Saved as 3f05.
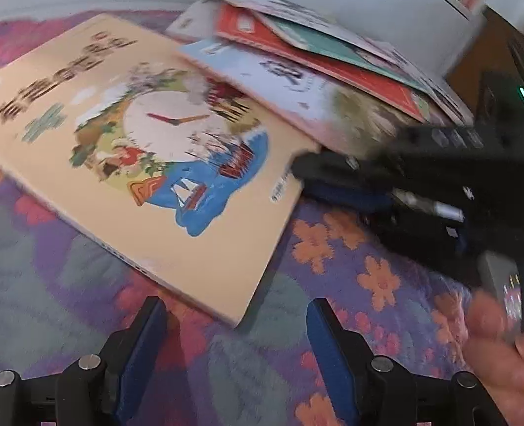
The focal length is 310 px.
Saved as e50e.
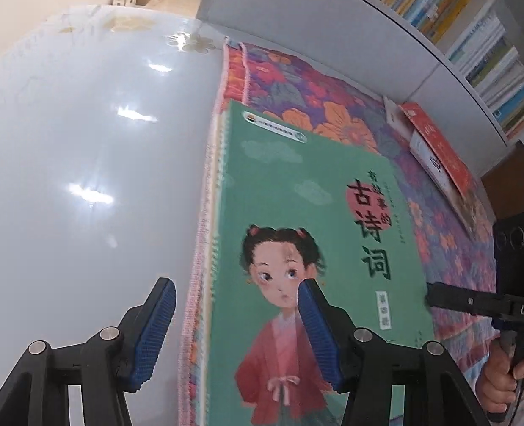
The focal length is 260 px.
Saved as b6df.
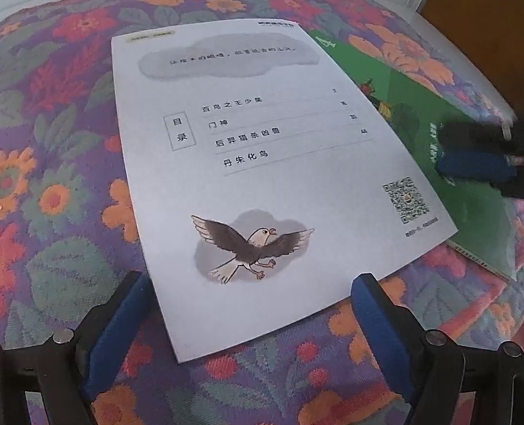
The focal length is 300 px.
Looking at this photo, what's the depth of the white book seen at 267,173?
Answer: 14.7 cm
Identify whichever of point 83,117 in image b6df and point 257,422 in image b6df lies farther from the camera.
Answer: point 83,117 in image b6df
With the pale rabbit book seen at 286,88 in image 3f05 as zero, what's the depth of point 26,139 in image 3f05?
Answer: -9.3 cm
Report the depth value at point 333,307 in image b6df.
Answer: 12.3 cm
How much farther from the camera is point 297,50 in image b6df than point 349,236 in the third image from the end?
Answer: 3.0 cm
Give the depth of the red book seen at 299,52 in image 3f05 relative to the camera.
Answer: 24.6 cm
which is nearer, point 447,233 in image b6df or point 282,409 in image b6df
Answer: point 282,409 in image b6df
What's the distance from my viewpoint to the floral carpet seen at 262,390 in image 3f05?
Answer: 11.4 cm
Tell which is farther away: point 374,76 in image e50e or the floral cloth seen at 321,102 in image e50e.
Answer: point 374,76 in image e50e
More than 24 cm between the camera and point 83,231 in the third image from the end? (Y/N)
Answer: N
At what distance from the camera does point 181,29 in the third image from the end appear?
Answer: 25.0 cm
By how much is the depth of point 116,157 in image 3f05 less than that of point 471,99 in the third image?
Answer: 13.0 cm
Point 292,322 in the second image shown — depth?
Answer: 12.9 cm
